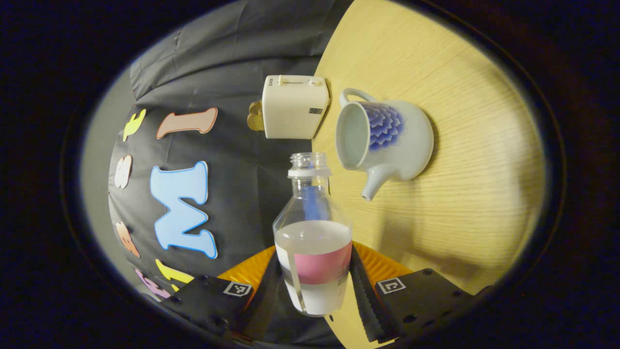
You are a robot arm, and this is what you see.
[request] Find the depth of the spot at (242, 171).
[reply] ~0.494 m.
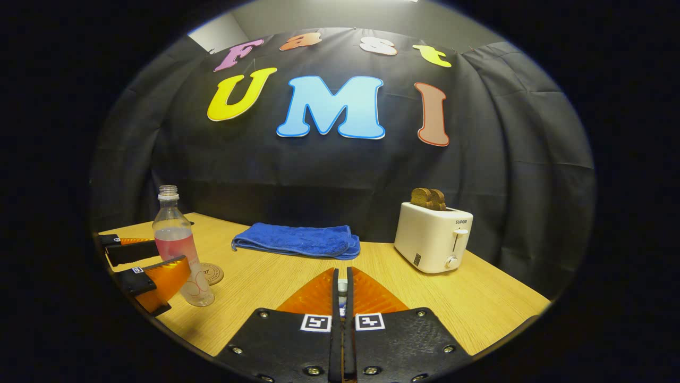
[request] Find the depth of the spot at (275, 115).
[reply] ~0.496 m.
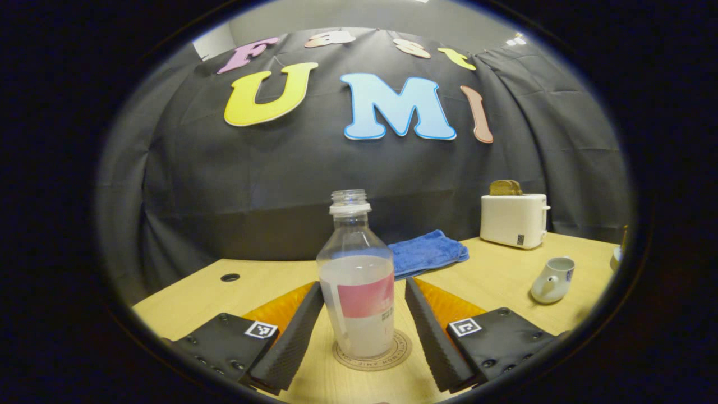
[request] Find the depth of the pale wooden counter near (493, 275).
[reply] ~0.296 m.
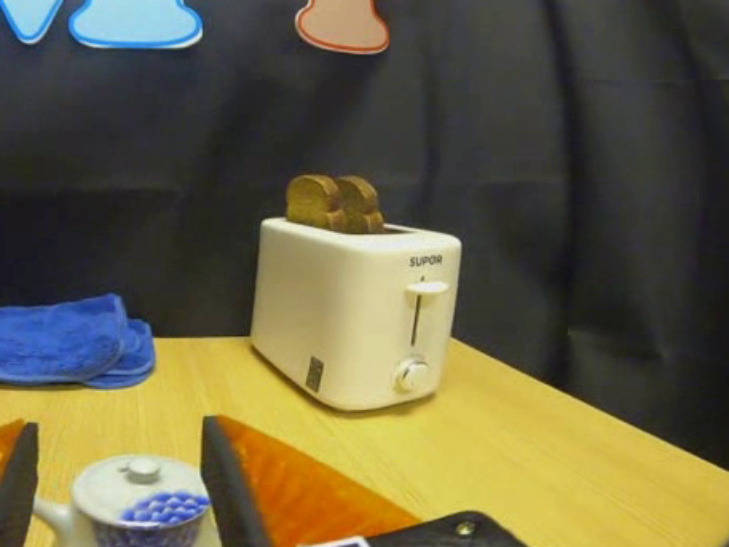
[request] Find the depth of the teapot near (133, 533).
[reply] ~0.158 m.
